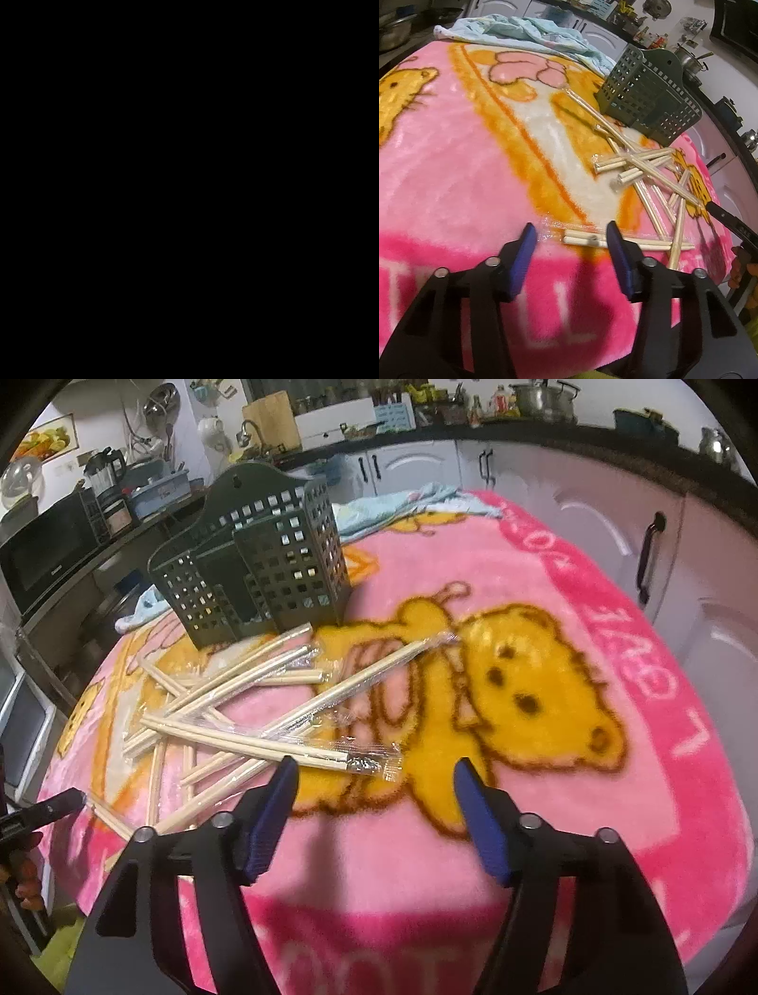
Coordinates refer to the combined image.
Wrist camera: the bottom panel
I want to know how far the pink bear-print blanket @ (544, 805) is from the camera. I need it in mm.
115 mm, roughly.
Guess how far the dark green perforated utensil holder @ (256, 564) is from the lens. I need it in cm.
Estimated at 20.1 cm.
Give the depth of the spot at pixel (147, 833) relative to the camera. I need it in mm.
Around 62 mm.
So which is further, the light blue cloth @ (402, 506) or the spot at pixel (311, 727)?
Farther: the light blue cloth @ (402, 506)
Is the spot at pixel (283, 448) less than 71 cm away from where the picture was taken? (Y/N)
N
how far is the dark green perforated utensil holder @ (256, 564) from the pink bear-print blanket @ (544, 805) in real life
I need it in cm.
Best guess: 24.9 cm.
